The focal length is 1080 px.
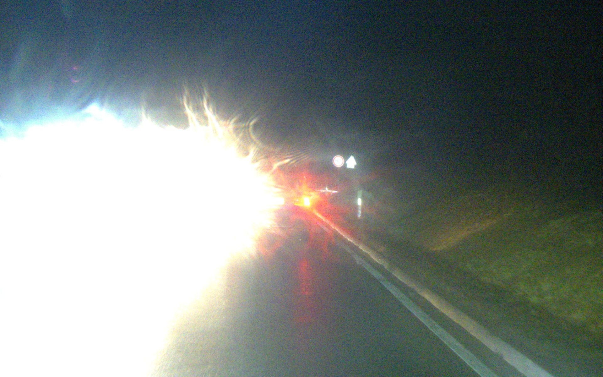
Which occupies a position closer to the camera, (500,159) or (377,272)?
(377,272)

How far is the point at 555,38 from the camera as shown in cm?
2524

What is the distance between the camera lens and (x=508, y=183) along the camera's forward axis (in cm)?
2635

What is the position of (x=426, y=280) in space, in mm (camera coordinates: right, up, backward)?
(1751, -1320, -14902)

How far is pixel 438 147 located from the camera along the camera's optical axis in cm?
4526

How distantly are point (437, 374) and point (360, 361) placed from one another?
0.80m

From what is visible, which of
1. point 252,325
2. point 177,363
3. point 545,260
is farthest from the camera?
point 545,260

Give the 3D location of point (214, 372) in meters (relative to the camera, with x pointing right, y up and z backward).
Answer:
(-0.63, -1.40, -8.06)

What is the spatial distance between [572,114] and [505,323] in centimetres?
1526

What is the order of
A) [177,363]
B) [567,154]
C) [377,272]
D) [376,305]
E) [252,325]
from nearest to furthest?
[177,363] < [252,325] < [376,305] < [377,272] < [567,154]

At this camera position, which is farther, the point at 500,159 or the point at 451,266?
the point at 500,159

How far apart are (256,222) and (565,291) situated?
11322mm

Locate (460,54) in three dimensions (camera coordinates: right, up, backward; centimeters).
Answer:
(528, 422, -3518)

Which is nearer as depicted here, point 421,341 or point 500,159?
point 421,341

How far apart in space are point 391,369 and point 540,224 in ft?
32.8

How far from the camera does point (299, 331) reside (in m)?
10.5

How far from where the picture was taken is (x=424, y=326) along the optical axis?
1093 centimetres

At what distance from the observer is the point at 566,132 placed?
24671 mm

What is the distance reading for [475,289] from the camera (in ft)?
44.4

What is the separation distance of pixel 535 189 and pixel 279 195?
551 centimetres

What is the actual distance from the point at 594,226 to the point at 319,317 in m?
5.38

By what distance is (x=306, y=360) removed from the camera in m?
9.06

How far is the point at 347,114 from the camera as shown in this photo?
56.6m
